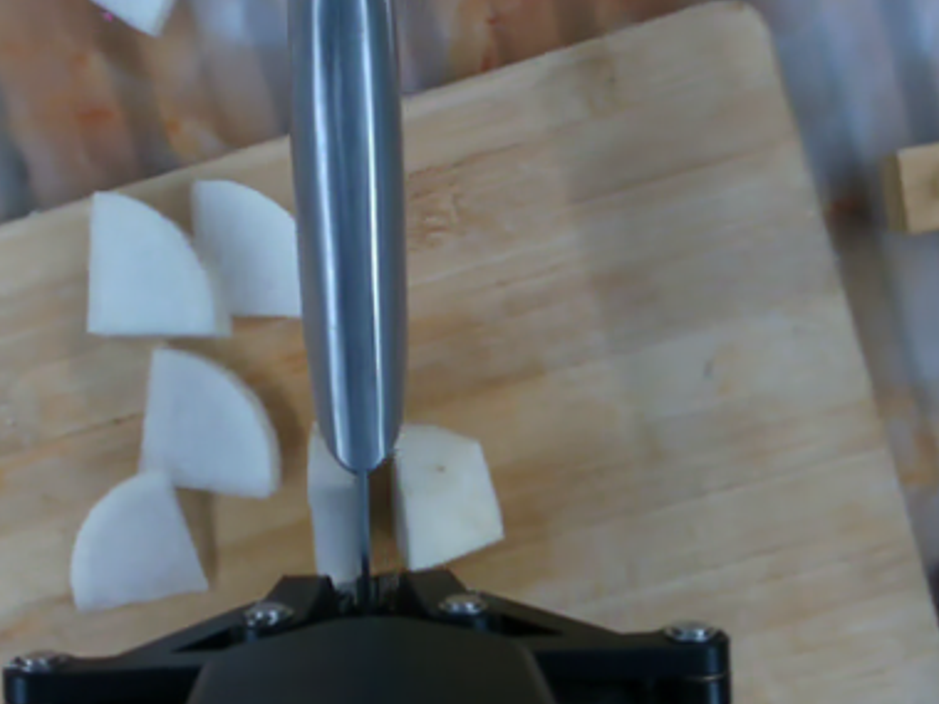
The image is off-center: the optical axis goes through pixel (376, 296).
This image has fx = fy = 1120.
Report the vector from the camera to the white radish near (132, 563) as three numbers in meters, with axes x right, y down, z forward.
(-0.065, 0.071, 0.299)

